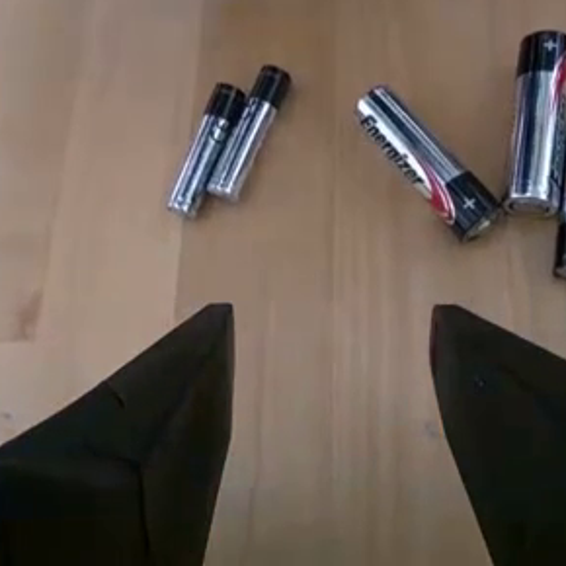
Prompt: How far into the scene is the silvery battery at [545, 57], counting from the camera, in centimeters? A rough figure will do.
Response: About 17 cm.

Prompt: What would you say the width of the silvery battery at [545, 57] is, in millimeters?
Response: 13 mm

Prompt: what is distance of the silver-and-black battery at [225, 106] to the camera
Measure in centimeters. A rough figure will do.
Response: 19 cm from the camera.

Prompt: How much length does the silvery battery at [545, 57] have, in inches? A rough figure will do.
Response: My estimate is 2 in.

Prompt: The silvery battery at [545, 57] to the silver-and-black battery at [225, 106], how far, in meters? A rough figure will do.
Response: Roughly 0.09 m.

